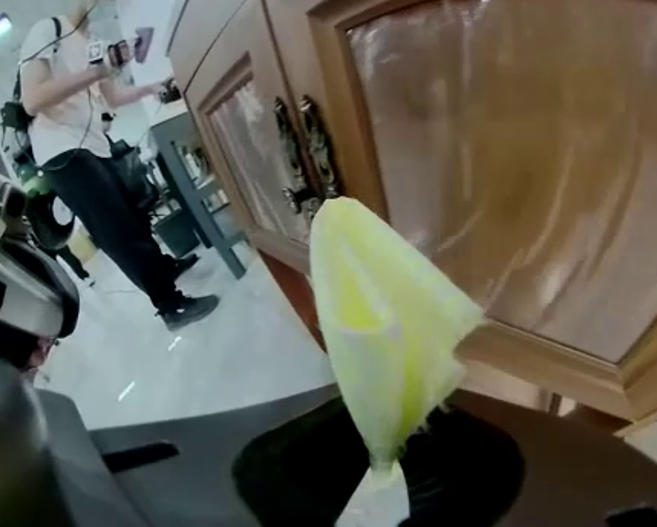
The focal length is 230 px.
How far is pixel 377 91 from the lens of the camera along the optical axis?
9.8cm

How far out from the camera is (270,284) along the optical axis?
1027mm

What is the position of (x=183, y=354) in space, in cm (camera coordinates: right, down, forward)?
(-60.5, 35.9, 87.9)

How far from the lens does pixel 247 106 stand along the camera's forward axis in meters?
0.20

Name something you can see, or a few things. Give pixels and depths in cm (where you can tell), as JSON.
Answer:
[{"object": "handles", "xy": [317, 147], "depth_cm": 14.3}, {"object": "cloth", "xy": [375, 305]}]

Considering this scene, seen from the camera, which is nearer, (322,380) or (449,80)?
(449,80)

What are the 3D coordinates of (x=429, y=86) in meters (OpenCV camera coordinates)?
(0.039, -0.077, 0.078)

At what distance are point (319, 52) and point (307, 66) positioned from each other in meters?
0.01

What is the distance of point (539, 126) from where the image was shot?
5.4 centimetres

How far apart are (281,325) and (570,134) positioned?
0.86 m

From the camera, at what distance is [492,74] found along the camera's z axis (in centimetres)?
5.7

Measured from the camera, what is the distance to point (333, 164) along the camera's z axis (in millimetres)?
146

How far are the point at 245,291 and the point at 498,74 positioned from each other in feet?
3.62

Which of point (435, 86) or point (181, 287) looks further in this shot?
point (181, 287)

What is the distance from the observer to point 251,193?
1.050 feet

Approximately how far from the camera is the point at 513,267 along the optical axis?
0.313ft

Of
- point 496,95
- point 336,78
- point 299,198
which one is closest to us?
point 496,95

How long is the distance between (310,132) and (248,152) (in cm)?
14.1
